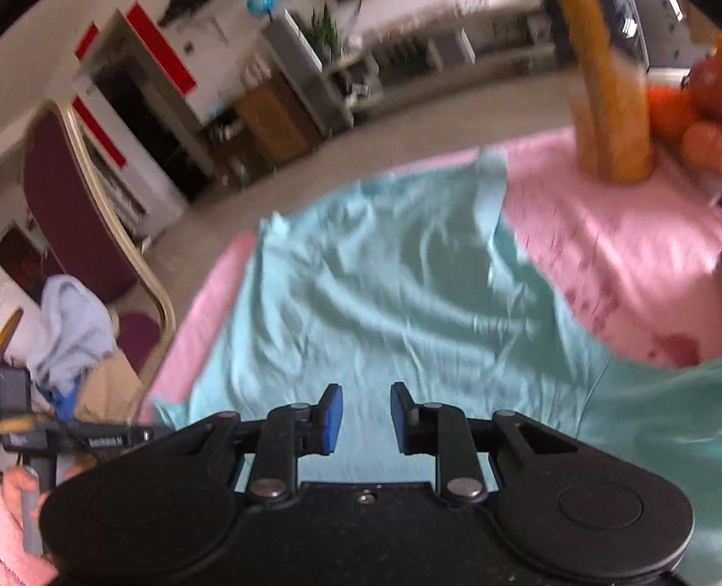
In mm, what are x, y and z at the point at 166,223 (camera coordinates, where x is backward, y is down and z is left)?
(-3218, -1004, 2282)

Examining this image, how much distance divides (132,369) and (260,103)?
1.996 m

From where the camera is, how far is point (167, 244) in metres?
2.673

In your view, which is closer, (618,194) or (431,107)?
(618,194)

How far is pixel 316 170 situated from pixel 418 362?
183.7cm

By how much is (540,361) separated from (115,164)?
13.343ft

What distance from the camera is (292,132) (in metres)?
1.942

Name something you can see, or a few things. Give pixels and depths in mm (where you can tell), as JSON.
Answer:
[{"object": "chair", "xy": [77, 217]}, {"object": "orange-brown stand", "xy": [609, 113], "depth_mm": 196}, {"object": "pale blue cloth", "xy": [72, 325]}]

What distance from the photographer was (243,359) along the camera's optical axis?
324mm

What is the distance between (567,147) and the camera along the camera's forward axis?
1.023ft

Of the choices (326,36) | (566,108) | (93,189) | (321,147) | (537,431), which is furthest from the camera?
(321,147)

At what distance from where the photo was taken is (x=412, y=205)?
14.27 inches

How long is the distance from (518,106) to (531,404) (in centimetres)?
167.2

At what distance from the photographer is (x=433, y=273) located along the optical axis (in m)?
0.278

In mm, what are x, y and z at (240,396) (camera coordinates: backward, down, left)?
(-294, 79, 121)

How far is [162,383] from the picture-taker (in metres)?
0.397

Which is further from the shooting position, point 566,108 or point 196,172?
point 196,172

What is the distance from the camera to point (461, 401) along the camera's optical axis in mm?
200
